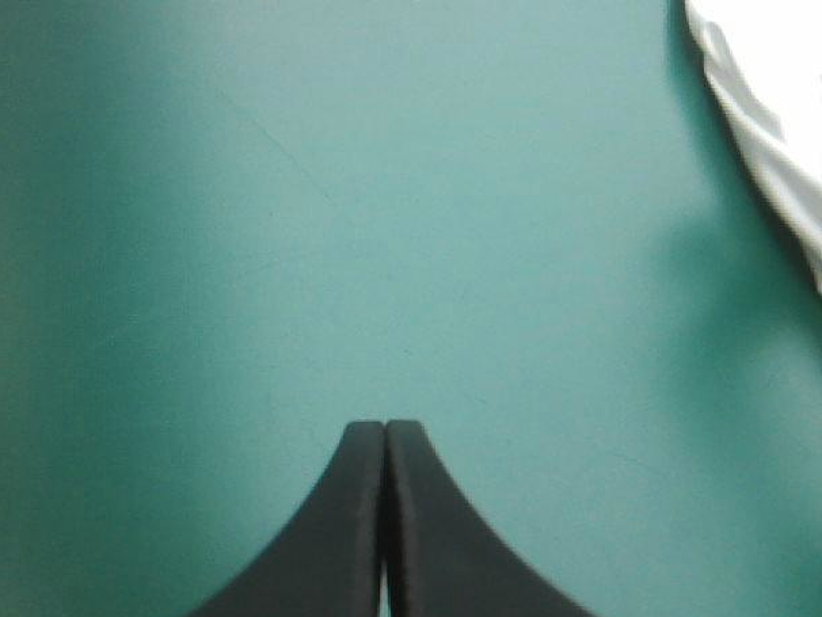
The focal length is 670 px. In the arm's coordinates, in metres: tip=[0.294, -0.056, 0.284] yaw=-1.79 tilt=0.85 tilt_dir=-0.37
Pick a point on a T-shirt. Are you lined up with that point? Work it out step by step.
T-shirt: pixel (775, 122)
Going straight down, the gripper lands at: (311, 571)
Error right in the picture ≈ 0.299 m
Error up in the picture ≈ 0.273 m
Picture right, in the arm's axes = (cos(yaw), sin(yaw)) = (cos(-1.79), sin(-1.79)) = (-0.217, -0.976)
Picture up, in the arm's axes = (-sin(yaw), cos(yaw)) = (0.976, -0.217)
Move = error right × picture right + error up × picture up = 0.299 × (-0.217, -0.976) + 0.273 × (0.976, -0.217) = (0.202, -0.351) m
New position = tip + move = (0.294, -0.056) + (0.202, -0.351) = (0.496, -0.407) m
Distance to move = √(0.202² + (-0.351)²) = 0.405 m
Lined up (within 0.02 m)? 0.405 ≥ 0.02, so no
